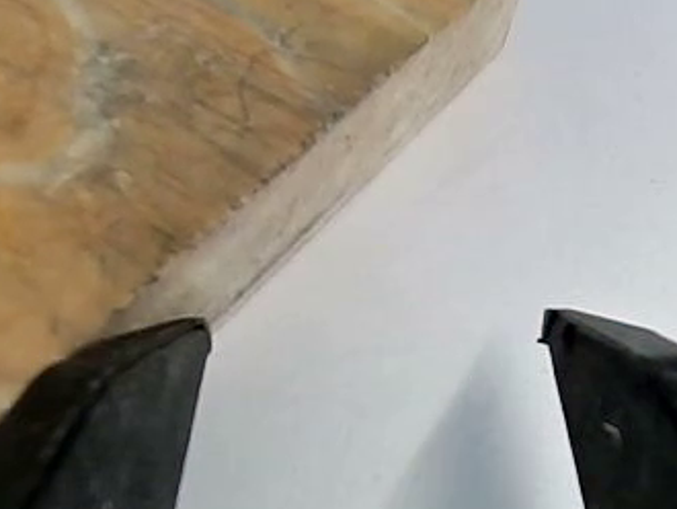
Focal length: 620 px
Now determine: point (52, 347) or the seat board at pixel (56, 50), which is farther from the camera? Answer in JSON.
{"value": "seat board at pixel (56, 50)"}
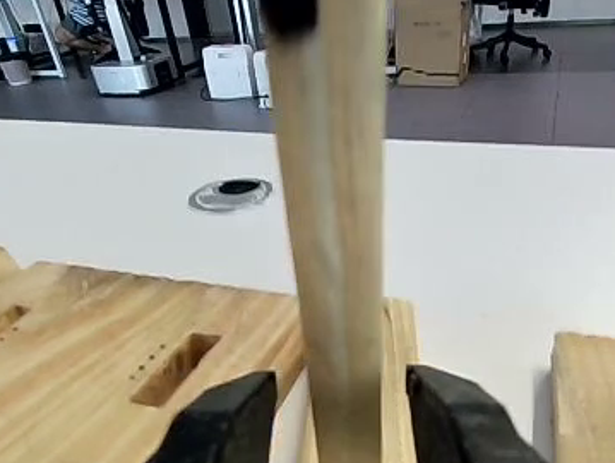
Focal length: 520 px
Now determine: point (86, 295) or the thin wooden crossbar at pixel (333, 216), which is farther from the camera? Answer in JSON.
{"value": "point (86, 295)"}
